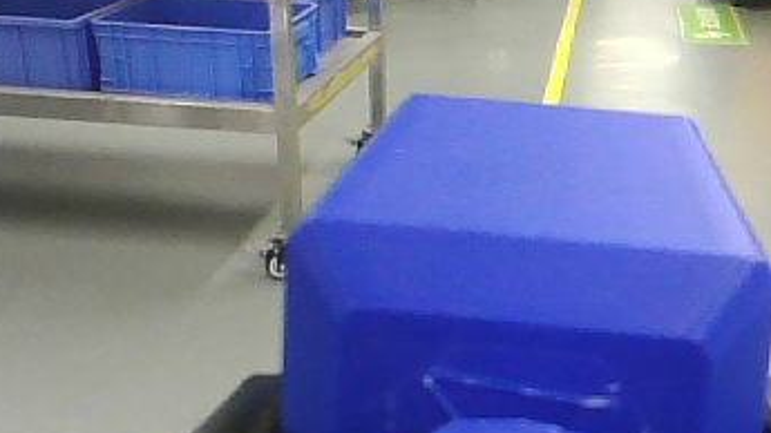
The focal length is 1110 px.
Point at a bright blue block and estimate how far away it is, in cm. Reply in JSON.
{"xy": [532, 329], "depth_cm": 9.8}
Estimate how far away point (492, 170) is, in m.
0.12
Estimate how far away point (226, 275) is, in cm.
246.8
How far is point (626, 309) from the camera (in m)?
0.10
